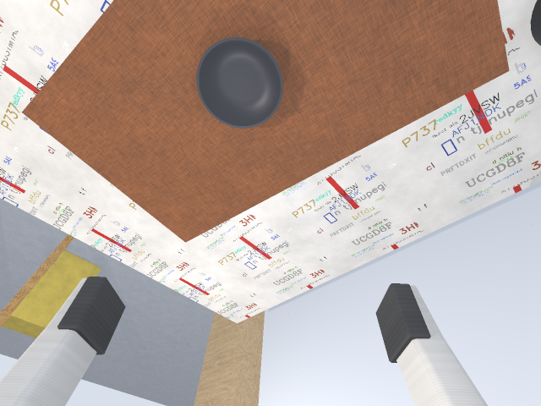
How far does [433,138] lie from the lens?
375 mm

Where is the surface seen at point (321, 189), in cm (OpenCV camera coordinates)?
(8.2, -2.1, 43.8)

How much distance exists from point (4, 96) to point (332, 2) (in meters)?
0.433

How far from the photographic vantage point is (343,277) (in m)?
0.705

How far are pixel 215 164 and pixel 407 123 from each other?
27.4 centimetres

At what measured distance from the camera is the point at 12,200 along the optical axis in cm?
48.5

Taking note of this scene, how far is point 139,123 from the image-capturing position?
1.251 feet

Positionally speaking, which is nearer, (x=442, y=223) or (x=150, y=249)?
(x=442, y=223)

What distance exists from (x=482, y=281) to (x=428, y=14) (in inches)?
17.27

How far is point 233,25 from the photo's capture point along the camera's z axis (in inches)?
11.95

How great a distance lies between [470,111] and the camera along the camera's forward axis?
1.147 ft

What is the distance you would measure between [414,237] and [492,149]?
0.603ft

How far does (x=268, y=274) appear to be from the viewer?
0.584 metres

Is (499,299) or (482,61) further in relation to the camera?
(499,299)

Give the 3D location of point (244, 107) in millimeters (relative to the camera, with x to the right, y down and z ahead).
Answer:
(-33, -123, 355)

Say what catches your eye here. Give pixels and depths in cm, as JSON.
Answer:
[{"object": "bowl", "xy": [239, 82], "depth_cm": 33.7}]

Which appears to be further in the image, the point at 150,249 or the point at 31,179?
the point at 150,249

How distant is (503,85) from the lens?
32.8 cm
